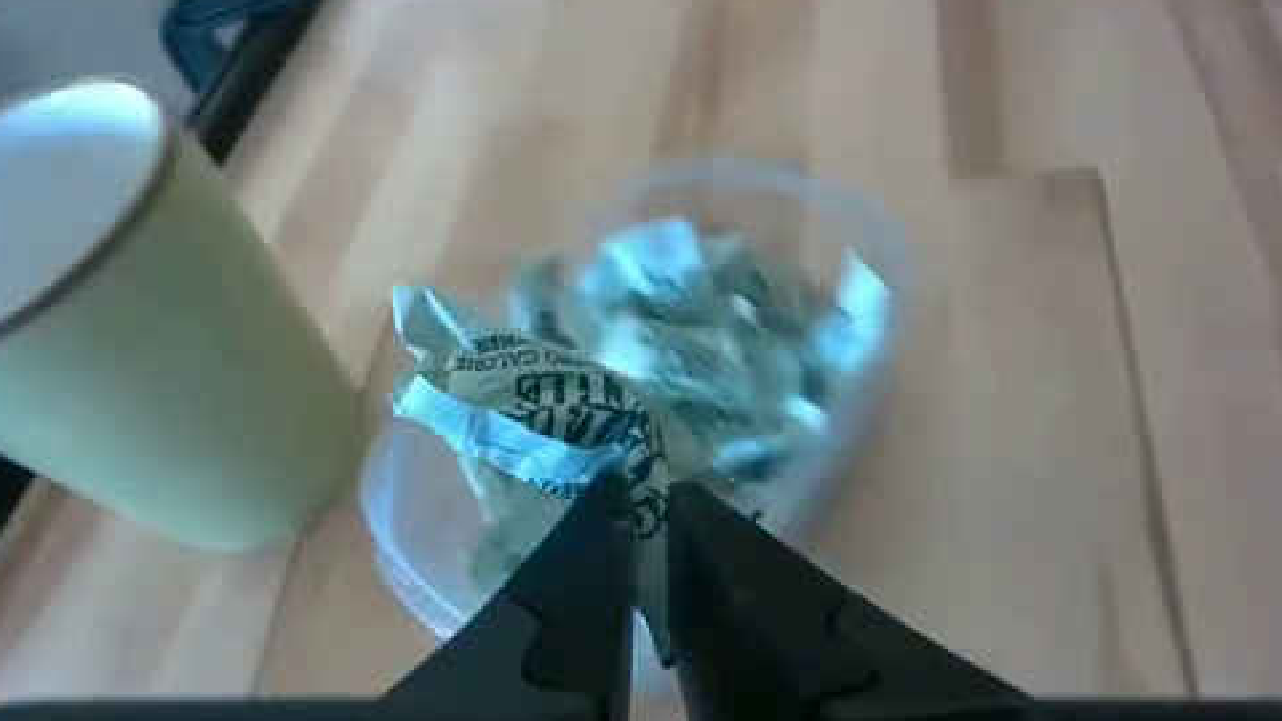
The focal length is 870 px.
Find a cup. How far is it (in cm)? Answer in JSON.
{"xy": [49, 295], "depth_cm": 17.7}
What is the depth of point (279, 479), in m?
0.254
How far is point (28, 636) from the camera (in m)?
0.275
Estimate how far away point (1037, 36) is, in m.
0.304
